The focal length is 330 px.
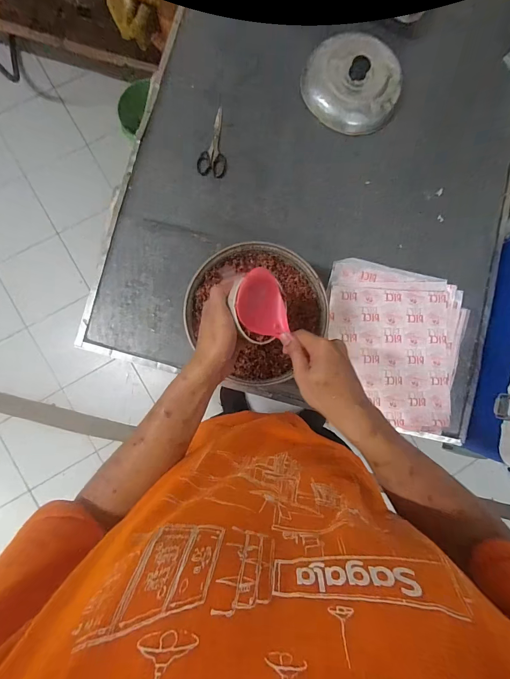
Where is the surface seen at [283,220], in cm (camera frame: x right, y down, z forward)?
(6.0, -24.8, 69.4)

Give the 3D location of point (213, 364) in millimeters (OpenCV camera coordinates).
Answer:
(-49, 30, 393)

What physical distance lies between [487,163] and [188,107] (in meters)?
0.649

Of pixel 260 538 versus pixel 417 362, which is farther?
pixel 417 362

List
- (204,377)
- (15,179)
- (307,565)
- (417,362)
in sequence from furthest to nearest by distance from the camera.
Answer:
(15,179), (417,362), (204,377), (307,565)

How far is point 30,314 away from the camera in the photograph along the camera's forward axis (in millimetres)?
1380

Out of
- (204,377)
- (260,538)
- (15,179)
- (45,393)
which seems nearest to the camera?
(260,538)

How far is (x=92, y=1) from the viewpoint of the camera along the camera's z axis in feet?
3.893

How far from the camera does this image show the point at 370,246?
2.342ft

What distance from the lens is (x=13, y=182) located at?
5.062 ft

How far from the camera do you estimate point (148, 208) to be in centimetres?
66.4

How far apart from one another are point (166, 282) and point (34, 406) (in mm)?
1084

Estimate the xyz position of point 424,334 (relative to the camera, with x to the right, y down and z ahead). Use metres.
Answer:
(0.347, -0.009, 0.680)

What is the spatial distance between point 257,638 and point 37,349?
1.480 m

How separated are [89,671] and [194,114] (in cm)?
81.4

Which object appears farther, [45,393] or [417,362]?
[45,393]

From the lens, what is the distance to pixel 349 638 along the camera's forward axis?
0.578ft

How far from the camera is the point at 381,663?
0.165m

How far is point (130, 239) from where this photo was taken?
65.8cm

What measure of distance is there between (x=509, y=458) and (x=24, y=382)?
158.7 centimetres

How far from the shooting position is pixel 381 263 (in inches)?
27.89

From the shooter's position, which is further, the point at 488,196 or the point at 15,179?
the point at 15,179

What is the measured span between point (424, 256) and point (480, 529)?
54.6 cm
